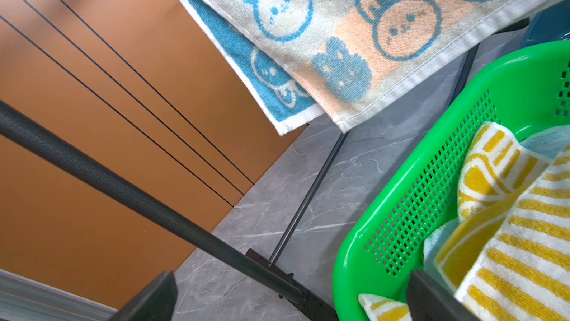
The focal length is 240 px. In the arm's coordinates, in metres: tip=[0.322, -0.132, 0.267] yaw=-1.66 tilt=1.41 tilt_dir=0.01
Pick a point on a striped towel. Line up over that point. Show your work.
Striped towel: pixel (553, 283)
Spot straight below the gripper: below the image
Gap right in the image ≈ 0.104 m
Gap up in the image ≈ 0.023 m
Image right, in the arm's axes = (cos(yaw), sin(yaw)) = (cos(-1.66), sin(-1.66)) = (-0.089, -0.996)
Image up, in the arm's axes = (-sin(yaw), cos(yaw)) = (0.996, -0.089)
Move = gap right · image right + gap up · image up = 0.104 · (-0.089, -0.996) + 0.023 · (0.996, -0.089) = (0.014, -0.106) m
New position = tip + move = (0.322, -0.132) + (0.014, -0.106) = (0.336, -0.238) m
Length of the move = √(0.014² + (-0.106)²) = 0.107 m
Lined up to begin with (within 0.02 m)? 0.107 ≥ 0.02, so no
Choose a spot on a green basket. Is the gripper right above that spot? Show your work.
Green basket: pixel (543, 87)
Spot straight below the gripper: below the image
Gap right in the image ≈ 0.243 m
Gap up in the image ≈ 0.229 m
Image right, in the arm's axes = (cos(yaw), sin(yaw)) = (cos(-1.66), sin(-1.66)) = (-0.089, -0.996)
Image up, in the arm's axes = (-sin(yaw), cos(yaw)) = (0.996, -0.089)
Move = gap right · image right + gap up · image up = 0.243 · (-0.089, -0.996) + 0.229 · (0.996, -0.089) = (0.206, -0.262) m
New position = tip + move = (0.322, -0.132) + (0.206, -0.262) = (0.528, -0.394) m
Length of the move = √(0.206² + (-0.262)²) = 0.333 m
Lined up (within 0.02 m)? 0.333 ≥ 0.02, so no
